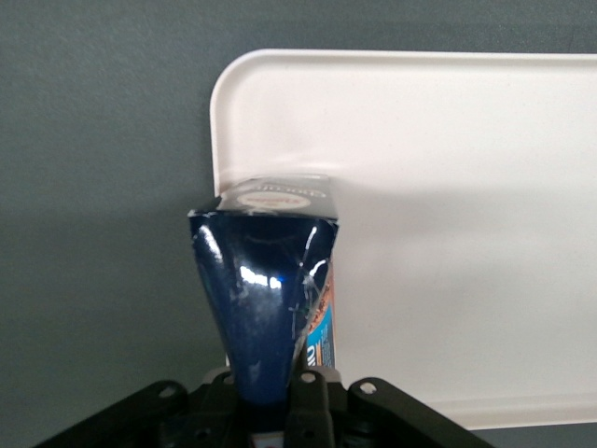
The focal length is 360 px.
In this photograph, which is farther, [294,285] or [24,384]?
[24,384]

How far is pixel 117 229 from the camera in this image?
0.235 meters

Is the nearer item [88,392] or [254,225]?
[254,225]

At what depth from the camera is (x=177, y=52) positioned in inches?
8.28

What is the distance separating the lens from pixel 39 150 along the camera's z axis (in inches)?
8.68

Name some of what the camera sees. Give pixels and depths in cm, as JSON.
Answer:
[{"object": "tray", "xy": [449, 187], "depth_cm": 23.9}, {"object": "dark table", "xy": [93, 187], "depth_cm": 22.7}, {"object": "cookie box", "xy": [266, 300], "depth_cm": 9.7}]

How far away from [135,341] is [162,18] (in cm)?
21.0

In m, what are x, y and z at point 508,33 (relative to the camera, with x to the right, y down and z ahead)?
(0.125, -0.118, 0.217)

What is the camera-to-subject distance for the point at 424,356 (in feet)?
0.892

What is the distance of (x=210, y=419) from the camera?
9.0 cm

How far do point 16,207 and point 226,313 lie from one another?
8.26 inches

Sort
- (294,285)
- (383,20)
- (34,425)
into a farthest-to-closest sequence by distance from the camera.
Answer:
(34,425), (383,20), (294,285)

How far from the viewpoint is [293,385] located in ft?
0.367

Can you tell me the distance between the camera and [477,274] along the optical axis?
0.844ft

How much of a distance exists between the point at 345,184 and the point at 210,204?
0.437 feet

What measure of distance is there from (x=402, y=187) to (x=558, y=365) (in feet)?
0.640

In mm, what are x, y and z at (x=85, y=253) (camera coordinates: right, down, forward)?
(-143, 16, 238)

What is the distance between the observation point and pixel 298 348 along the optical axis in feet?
0.347
